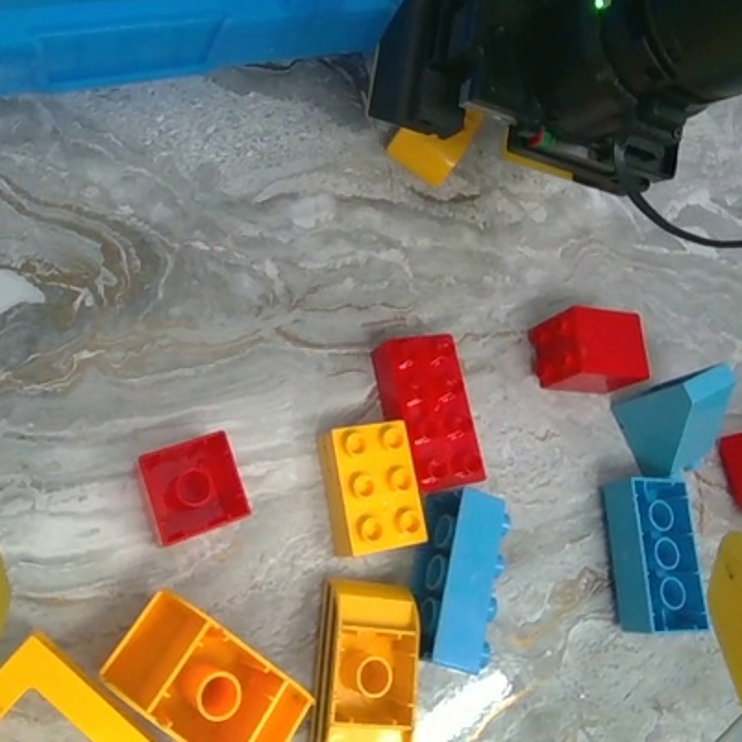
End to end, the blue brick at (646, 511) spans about 2.5 inches.
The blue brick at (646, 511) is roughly 1.5 inches across.
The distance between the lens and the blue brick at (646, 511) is 12.5 inches.
